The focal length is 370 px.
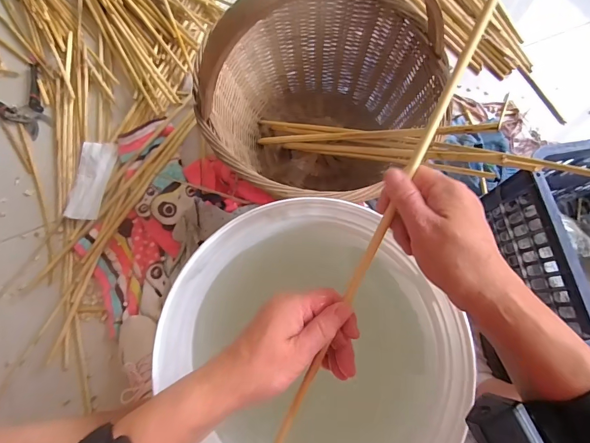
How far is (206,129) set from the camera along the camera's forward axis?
557 mm

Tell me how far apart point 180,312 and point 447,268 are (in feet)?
0.922

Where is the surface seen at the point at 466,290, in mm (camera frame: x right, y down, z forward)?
(113, 44, 239)

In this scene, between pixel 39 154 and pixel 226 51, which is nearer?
pixel 226 51

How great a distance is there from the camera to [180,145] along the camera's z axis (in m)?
0.811

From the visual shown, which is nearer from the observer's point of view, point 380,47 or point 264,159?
point 380,47

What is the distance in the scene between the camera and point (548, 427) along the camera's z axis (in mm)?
230

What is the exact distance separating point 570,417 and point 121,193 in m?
0.803

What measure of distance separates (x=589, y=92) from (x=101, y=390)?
128.1 centimetres

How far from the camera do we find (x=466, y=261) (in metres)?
0.237

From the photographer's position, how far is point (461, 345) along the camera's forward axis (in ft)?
1.166

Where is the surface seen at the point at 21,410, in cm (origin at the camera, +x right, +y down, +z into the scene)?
(-50.0, 34.4, 70.8)

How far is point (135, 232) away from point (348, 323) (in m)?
0.603

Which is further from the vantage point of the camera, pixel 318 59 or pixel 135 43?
pixel 135 43

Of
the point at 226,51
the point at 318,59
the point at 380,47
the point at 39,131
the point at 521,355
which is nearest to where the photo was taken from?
the point at 521,355

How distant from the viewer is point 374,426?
45.4 centimetres

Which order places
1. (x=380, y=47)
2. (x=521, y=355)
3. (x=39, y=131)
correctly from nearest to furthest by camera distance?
(x=521, y=355), (x=380, y=47), (x=39, y=131)

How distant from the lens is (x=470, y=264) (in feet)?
0.777

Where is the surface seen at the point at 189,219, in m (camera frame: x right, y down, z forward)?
(-0.212, -0.006, 0.745)

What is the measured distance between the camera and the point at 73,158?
83.4cm

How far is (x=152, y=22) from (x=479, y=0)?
2.726 ft

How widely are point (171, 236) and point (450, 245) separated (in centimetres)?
63.7

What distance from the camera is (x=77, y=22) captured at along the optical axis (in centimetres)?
93.4
